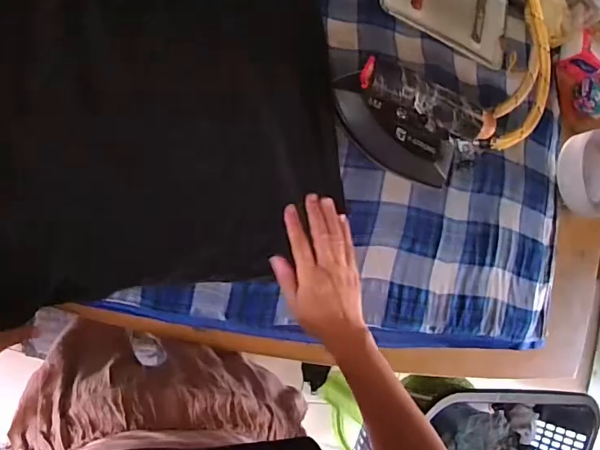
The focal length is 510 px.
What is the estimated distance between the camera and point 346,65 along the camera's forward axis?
0.640m

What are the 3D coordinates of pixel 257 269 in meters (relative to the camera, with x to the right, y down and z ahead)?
(-0.049, 0.052, 0.591)

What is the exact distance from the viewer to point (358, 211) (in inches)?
25.04

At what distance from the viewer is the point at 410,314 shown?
25.83 inches

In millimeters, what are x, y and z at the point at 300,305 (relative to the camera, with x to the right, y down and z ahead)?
(2, 87, 539)

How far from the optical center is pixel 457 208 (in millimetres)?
682

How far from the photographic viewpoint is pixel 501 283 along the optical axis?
693 millimetres

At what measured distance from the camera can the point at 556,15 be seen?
0.681 m

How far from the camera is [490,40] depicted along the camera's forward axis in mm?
700

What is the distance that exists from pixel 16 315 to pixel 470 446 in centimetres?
90.9

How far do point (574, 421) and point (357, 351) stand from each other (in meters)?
0.793

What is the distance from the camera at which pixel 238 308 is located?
1.946ft

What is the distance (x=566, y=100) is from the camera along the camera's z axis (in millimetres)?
793

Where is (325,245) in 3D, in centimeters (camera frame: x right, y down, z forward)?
(2.8, 2.2, 55.1)
